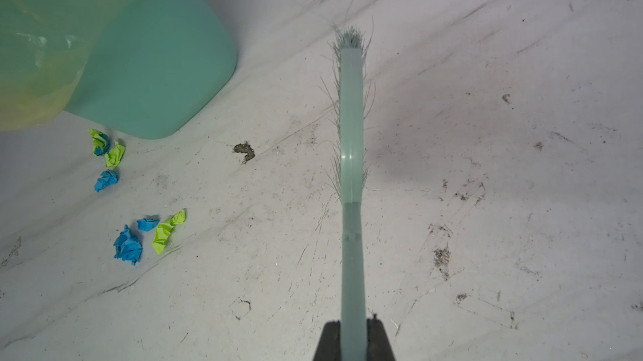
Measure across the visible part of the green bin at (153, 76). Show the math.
Physical size ≈ 17.1 cm
Edge pixels: (102, 124), (211, 8)
Apparent size = sqrt((211 - 102)^2 + (124 - 8)^2) = 159 px
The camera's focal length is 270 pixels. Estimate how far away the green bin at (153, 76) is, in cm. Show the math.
Distance = focal length * physical size / apparent size = 270 * 17.1 / 159 = 29.0 cm
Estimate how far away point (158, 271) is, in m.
0.317
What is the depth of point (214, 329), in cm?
28.6
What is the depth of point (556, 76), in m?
0.272
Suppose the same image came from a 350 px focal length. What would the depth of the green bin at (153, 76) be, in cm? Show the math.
Distance = focal length * physical size / apparent size = 350 * 17.1 / 159 = 37.6 cm
